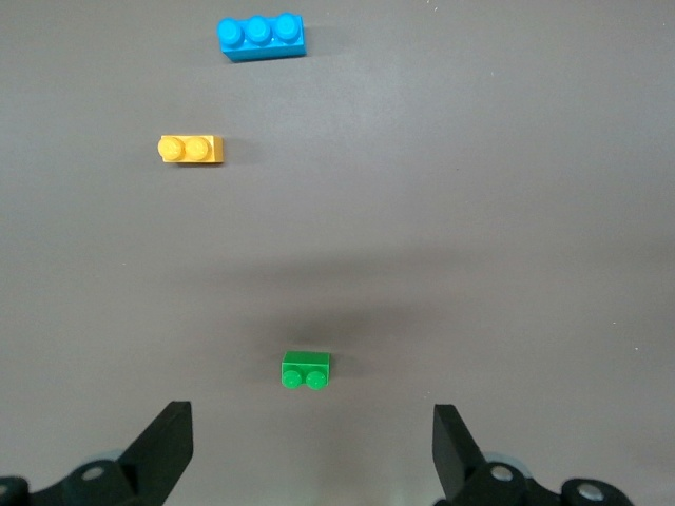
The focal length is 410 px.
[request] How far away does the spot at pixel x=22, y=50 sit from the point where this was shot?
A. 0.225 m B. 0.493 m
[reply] B
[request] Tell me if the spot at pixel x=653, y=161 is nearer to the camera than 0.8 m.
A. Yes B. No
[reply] A
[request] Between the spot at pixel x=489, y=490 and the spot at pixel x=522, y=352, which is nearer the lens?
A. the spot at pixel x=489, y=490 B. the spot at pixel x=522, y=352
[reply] A
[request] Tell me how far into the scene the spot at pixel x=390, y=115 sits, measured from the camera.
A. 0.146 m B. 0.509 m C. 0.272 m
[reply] B
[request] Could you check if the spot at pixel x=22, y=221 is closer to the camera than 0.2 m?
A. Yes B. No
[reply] B
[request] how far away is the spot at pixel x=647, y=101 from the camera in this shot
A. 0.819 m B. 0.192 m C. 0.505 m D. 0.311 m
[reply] C
